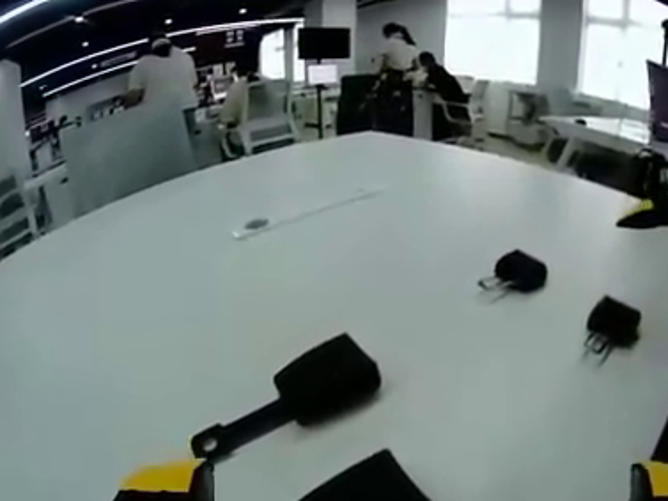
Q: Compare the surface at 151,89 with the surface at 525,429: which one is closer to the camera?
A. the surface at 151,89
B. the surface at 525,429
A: B. the surface at 525,429
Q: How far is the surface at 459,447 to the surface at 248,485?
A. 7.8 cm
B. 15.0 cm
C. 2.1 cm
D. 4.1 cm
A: B. 15.0 cm
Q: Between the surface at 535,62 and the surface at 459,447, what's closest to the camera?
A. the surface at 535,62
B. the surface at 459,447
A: B. the surface at 459,447
